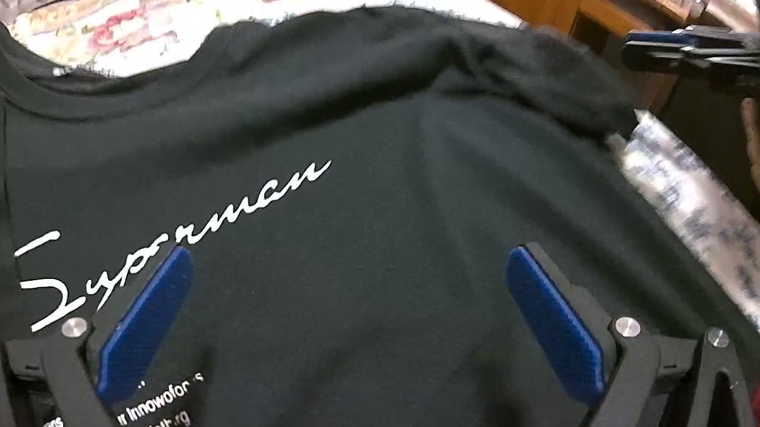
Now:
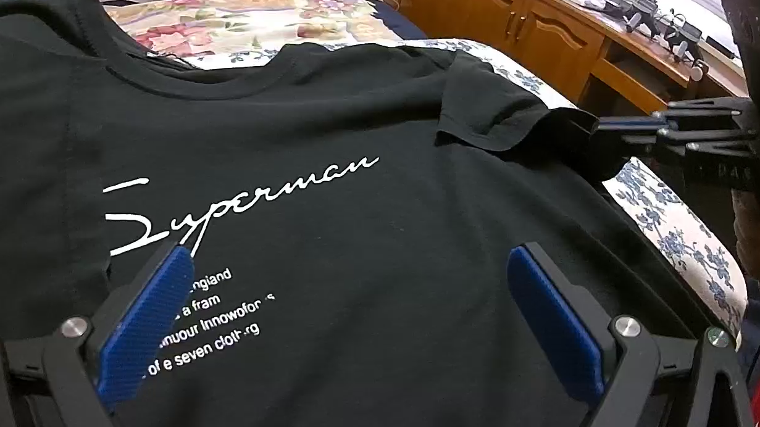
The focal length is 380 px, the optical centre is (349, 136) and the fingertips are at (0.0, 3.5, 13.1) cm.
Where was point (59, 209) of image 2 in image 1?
out of view
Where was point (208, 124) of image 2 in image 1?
[123, 149]
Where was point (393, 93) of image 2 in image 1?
[349, 69]
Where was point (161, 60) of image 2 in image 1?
[72, 75]
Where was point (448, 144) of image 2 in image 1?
[420, 130]
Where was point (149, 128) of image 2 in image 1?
[56, 166]
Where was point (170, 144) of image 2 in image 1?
[81, 182]
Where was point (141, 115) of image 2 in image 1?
[47, 152]
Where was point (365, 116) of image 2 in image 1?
[313, 107]
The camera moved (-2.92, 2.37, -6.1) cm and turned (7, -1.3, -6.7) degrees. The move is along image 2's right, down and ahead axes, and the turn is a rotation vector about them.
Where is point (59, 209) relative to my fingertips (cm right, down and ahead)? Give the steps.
Match in image 1: out of view, so can't triangulate
Estimated depth ~ 16.4 cm
Right of the camera ~ -16.2 cm
Down from the camera ~ 4.1 cm
Offset = (right, down, depth) - fingertips = (-16.2, 4.1, 16.4) - (0.0, 3.5, 13.1) = (-16.2, 0.6, 3.3) cm
Would closing now pinch that exact spot? no
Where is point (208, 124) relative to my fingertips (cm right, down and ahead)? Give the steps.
Match in image 1: (123, 149)
Lens distortion: too large to triangulate
Estimated depth ~ 24.6 cm
Right of the camera ~ -9.5 cm
Down from the camera ~ -0.8 cm
Offset = (right, down, depth) - fingertips = (-9.5, -0.8, 24.6) - (0.0, 3.5, 13.1) = (-9.5, -4.3, 11.5) cm
Would closing now pinch that exact spot? no
